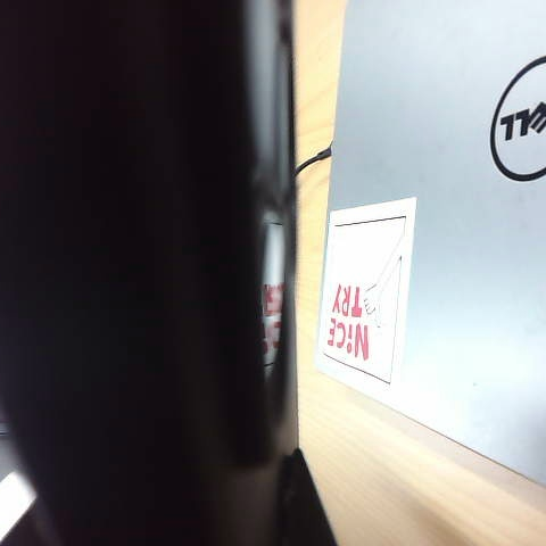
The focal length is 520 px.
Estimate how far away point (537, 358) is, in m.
0.160
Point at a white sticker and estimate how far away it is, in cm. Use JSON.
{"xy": [361, 336], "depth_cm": 26.2}
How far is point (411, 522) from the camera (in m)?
0.245
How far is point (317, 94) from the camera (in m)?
0.408
